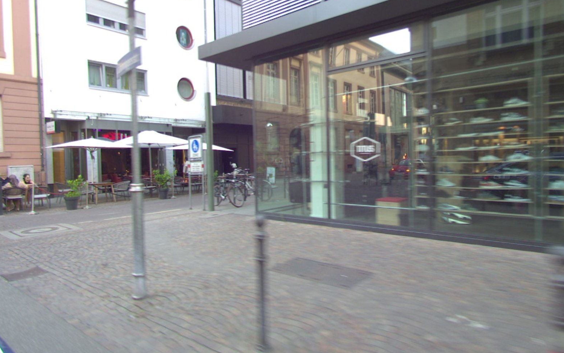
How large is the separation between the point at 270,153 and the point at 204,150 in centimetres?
1097

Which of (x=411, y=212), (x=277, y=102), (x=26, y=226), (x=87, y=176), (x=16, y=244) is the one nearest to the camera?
(x=411, y=212)

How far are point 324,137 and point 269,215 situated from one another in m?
2.18

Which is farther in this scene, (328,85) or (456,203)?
(328,85)

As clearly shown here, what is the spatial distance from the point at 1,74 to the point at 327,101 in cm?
1355

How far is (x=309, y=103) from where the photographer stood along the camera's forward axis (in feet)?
26.2

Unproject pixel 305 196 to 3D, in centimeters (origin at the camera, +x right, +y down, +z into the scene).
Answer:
(55, 44, 840)

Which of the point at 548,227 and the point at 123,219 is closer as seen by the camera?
the point at 548,227

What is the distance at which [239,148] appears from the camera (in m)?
23.5

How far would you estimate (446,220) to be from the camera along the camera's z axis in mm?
6035

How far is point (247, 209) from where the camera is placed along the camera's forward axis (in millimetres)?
10607

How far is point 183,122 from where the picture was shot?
20216 mm

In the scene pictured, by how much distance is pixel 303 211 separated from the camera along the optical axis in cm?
899

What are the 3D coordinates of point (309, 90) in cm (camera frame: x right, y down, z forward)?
(61, -185, 792)

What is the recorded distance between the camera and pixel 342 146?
25.9ft

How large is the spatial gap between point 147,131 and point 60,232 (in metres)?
11.3

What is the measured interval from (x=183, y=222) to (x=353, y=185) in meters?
4.17

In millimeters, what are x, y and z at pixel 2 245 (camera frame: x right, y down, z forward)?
(-5354, 1278, 6961)

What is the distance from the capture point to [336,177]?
25.3 ft

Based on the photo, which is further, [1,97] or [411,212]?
[1,97]

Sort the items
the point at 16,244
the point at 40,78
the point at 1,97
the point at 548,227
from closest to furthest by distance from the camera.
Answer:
the point at 548,227, the point at 16,244, the point at 1,97, the point at 40,78

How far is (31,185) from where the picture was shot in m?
12.9

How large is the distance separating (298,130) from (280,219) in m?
2.05
